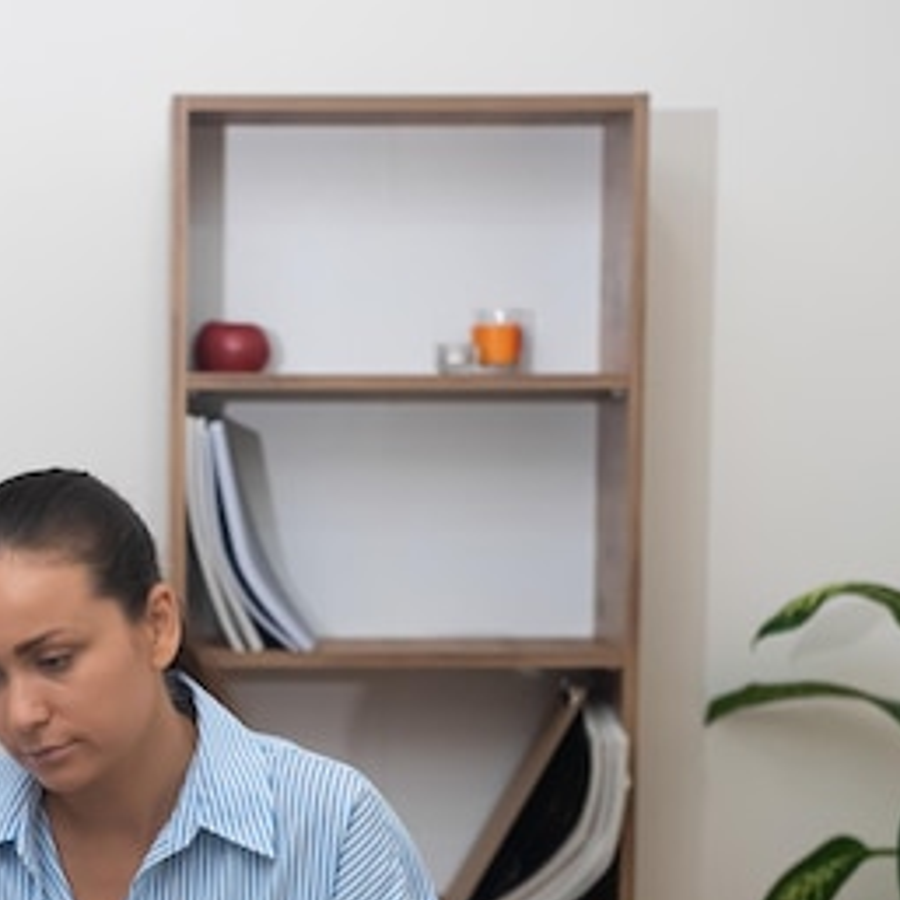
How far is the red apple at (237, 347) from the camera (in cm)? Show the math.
Edges: (191, 345), (272, 348)
True size ~ 11.8 cm
Size in pixels = sqrt((272 - 191)**2 + (348 - 345)**2) = 81 px
Focal length ~ 2700 px
Depth = focal length * true size / size in pixels = 2700 * 11.8 / 81 = 393.3 cm
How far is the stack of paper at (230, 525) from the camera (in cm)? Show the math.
Edges: (190, 416), (284, 651)
True size ~ 36.5 cm
Size in pixels = sqrt((284 - 190)**2 + (651 - 416)**2) = 253 px
Depth = focal length * true size / size in pixels = 2700 * 36.5 / 253 = 389.5 cm
